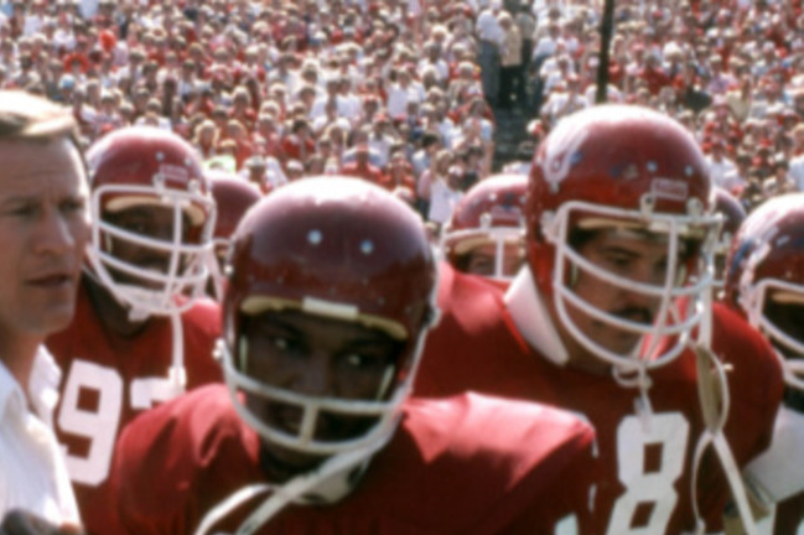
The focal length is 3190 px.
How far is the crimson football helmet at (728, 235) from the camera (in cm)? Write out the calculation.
Endpoints: (718, 186), (720, 296)
Real span ≈ 37.0 cm
Span in the image = √((720 − 718)² + (296 − 186)²) = 110 px
Depth = focal length × real span / span in the image = 3190 × 37.0 / 110 = 1073.0 cm
